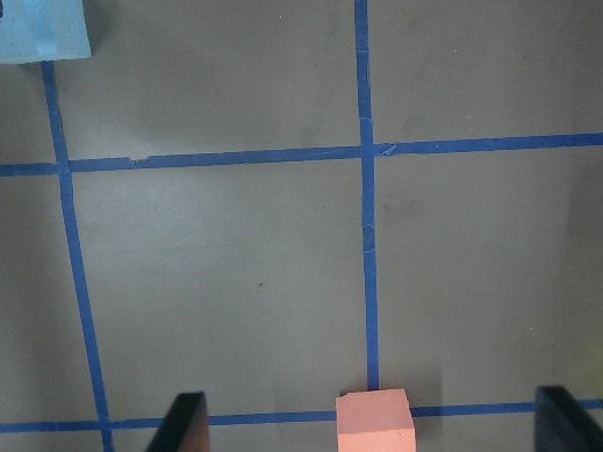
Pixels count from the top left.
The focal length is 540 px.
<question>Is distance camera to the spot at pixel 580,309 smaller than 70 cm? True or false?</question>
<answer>true</answer>
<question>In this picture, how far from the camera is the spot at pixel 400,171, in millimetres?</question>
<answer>433 mm</answer>
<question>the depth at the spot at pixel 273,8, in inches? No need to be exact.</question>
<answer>16 in</answer>
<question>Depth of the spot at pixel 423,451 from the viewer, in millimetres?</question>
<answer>502 mm</answer>
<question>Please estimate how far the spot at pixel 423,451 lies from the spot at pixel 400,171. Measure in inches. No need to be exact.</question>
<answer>10 in</answer>
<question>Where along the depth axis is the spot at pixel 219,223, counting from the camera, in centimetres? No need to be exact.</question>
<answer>45 cm</answer>
